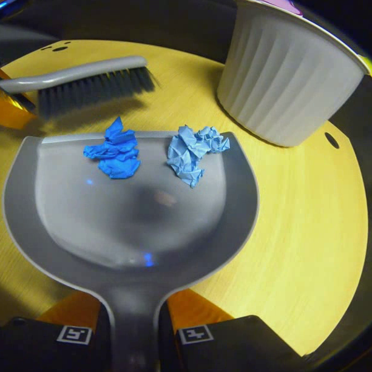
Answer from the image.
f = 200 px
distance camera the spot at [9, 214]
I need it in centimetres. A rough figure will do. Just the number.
10
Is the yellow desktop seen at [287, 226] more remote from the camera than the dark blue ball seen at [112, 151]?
Yes
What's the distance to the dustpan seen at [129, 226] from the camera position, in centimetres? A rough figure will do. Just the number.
16
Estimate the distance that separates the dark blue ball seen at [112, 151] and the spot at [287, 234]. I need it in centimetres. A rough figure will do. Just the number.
26
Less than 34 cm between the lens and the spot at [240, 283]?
Yes
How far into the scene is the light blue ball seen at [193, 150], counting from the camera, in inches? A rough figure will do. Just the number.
7
